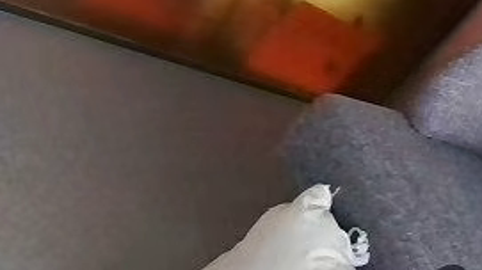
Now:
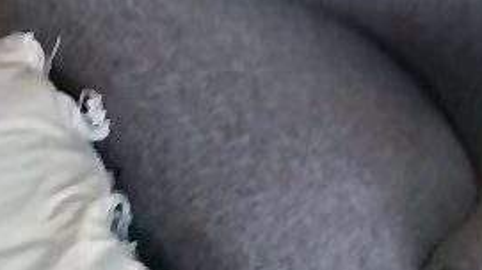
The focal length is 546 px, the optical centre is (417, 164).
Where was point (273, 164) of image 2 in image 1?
out of view
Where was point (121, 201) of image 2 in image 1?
out of view
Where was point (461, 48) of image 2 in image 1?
out of view
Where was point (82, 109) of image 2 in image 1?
[351, 241]
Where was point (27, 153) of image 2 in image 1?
out of view
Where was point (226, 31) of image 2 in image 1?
[443, 185]
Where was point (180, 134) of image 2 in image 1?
out of view
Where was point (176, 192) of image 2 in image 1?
out of view
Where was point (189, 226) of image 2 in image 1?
out of view
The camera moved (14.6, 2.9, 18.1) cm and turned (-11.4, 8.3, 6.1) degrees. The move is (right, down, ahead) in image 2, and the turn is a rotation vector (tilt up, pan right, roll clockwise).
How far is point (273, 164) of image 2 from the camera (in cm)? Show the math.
Same point in image 1: out of view, so can't triangulate
Estimated depth: about 57.9 cm
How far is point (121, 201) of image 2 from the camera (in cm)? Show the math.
Same point in image 1: out of view, so can't triangulate
Estimated depth: about 54.3 cm
